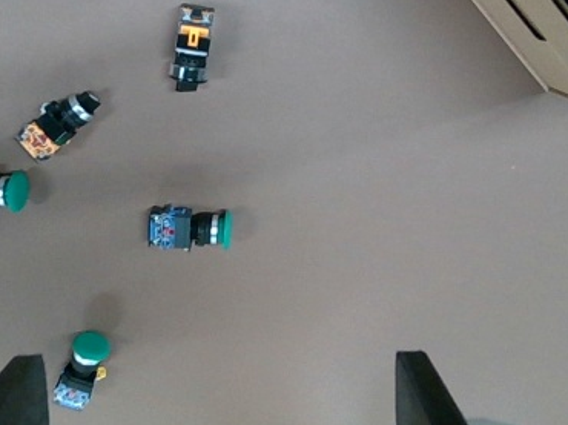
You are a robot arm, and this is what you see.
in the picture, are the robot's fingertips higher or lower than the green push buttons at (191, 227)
lower
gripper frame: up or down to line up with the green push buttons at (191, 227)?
down
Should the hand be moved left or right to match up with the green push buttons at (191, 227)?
left
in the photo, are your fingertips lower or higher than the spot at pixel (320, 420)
higher
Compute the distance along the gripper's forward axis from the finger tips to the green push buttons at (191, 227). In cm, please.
40.1
